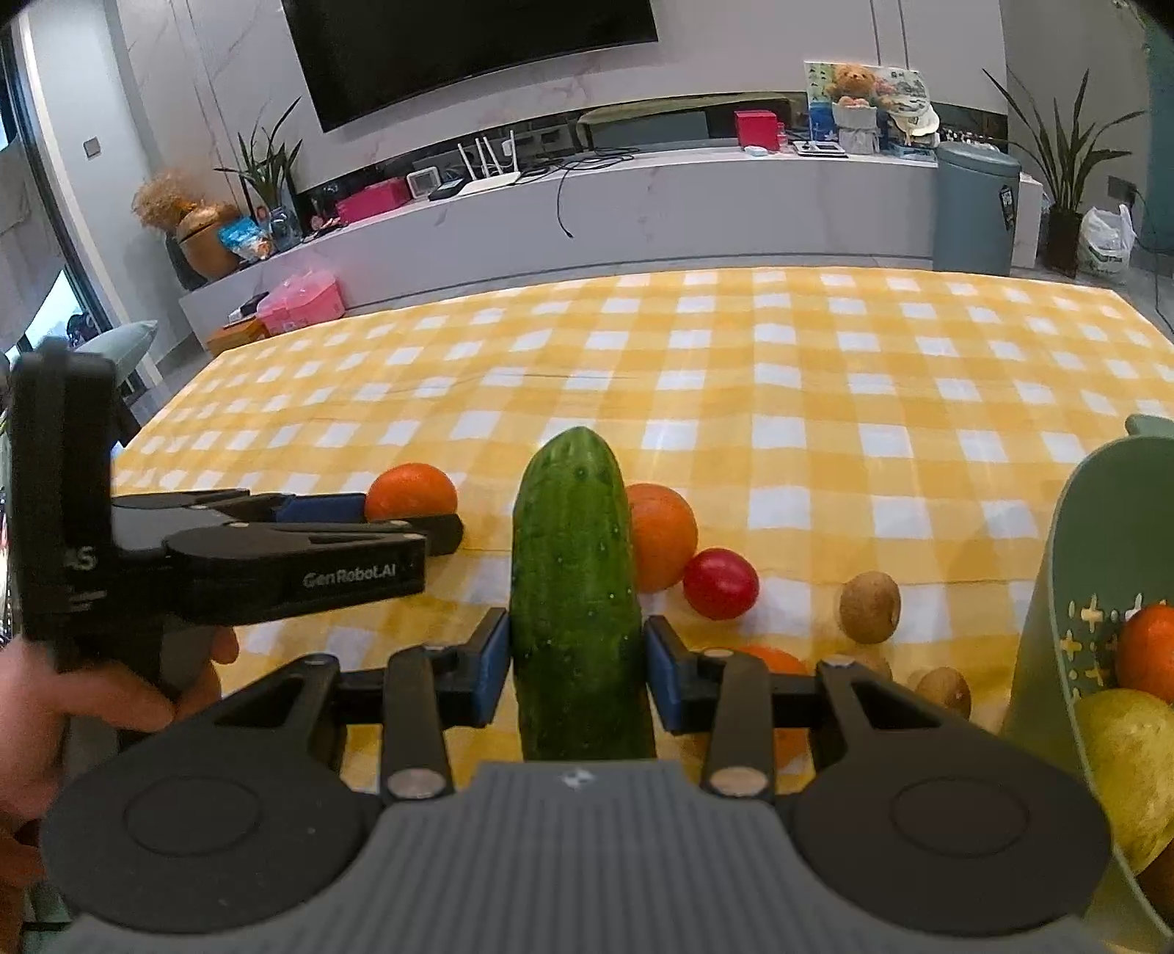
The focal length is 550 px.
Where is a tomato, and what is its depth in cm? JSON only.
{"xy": [720, 583], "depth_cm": 20.9}
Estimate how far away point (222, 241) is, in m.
1.821
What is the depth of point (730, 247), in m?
1.505
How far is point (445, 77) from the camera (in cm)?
139.4
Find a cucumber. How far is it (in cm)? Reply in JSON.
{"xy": [573, 587], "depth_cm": 13.2}
